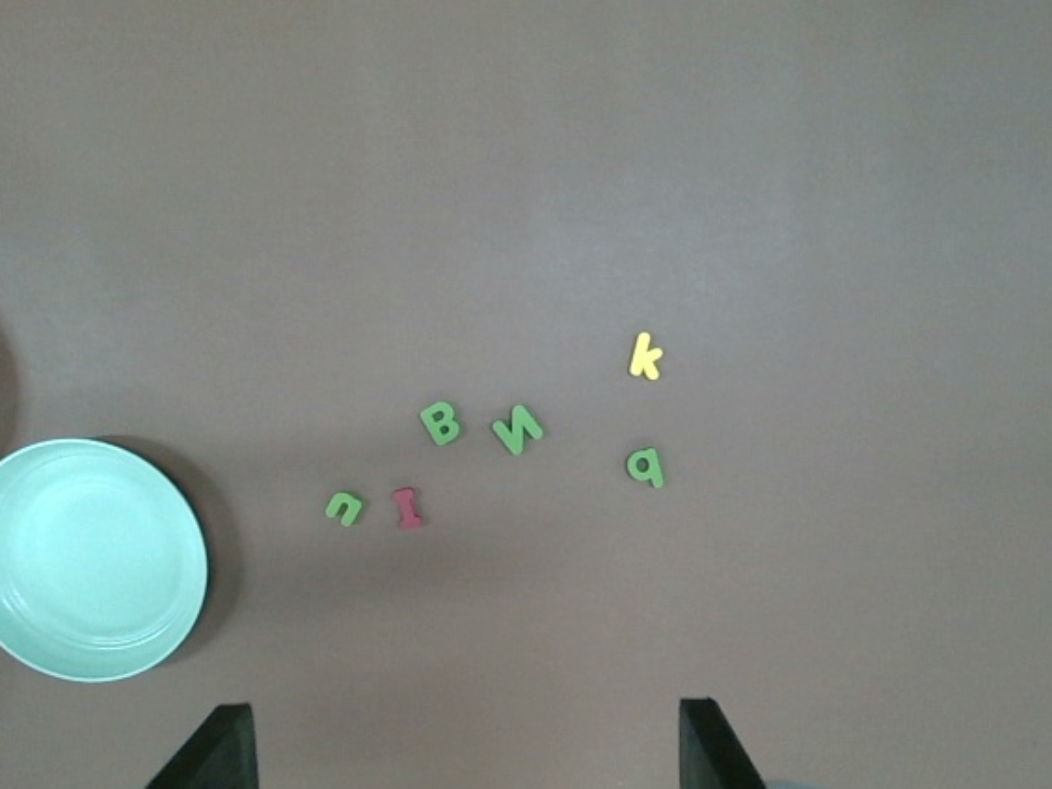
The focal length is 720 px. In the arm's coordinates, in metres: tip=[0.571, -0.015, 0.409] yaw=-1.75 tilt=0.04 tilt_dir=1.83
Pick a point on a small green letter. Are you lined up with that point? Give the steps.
Small green letter: at (643, 464)
Spot straight below the gripper: (514, 456)
Offset right in the picture ≈ 0.102 m
Offset up in the picture ≈ -0.007 m
Picture right, in the arm's axes = (cos(yaw), sin(yaw)) = (cos(-1.75), sin(-1.75)) = (-0.178, -0.984)
Picture up, in the arm's axes = (-sin(yaw), cos(yaw)) = (0.984, -0.178)
Move = offset right × picture right + offset up × picture up = 0.102 × (-0.178, -0.984) + (-0.007) × (0.984, -0.178) = (-0.025, -0.099) m
Target = tip + move = (0.571, -0.015) + (-0.025, -0.099) = (0.546, -0.114) m
Length of the move = √((-0.025)² + (-0.099)²) = 0.102 m
Lined up (within 0.02 m)? 0.102 ≥ 0.02, so no
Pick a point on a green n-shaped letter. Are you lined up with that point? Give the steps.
Green n-shaped letter: at (509, 432)
Spot straight below the gripper: (514, 456)
Offset right in the picture ≈ -0.005 m
Offset up in the picture ≈ 0.020 m
Picture right, in the arm's axes = (cos(yaw), sin(yaw)) = (cos(-1.75), sin(-1.75)) = (-0.178, -0.984)
Picture up, in the arm's axes = (-sin(yaw), cos(yaw)) = (0.984, -0.178)
Move = offset right × picture right + offset up × picture up = -0.005 × (-0.178, -0.984) + 0.020 × (0.984, -0.178) = (0.021, 0.001) m
Target = tip + move = (0.571, -0.015) + (0.021, 0.001) = (0.592, -0.014) m
Length of the move = √(0.021² + 0.001²) = 0.021 m
Lined up (within 0.02 m)? 0.021 ≥ 0.02, so no
